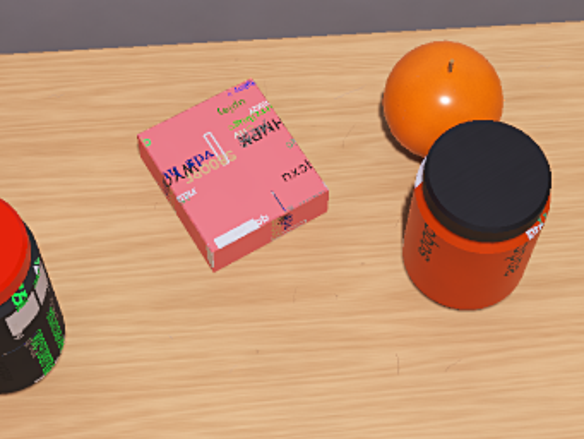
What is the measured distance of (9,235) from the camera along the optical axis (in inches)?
24.31

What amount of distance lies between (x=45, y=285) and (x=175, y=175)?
11.3 cm

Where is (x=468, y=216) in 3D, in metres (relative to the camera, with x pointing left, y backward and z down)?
(-0.085, -0.647, -0.001)

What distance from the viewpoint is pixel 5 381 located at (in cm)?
68.6

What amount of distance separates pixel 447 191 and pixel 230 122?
0.152m

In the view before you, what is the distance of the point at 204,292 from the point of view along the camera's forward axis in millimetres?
734

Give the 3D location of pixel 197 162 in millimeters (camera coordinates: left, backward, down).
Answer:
(52, -738, -32)

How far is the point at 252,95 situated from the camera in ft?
2.486

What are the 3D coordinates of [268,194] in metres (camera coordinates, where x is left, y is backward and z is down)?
(0.013, -0.730, -0.014)

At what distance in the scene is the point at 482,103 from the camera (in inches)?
28.60

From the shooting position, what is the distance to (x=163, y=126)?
0.748 m

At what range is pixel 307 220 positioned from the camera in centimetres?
75.1

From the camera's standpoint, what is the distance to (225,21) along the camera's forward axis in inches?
50.11

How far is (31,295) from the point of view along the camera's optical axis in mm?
632
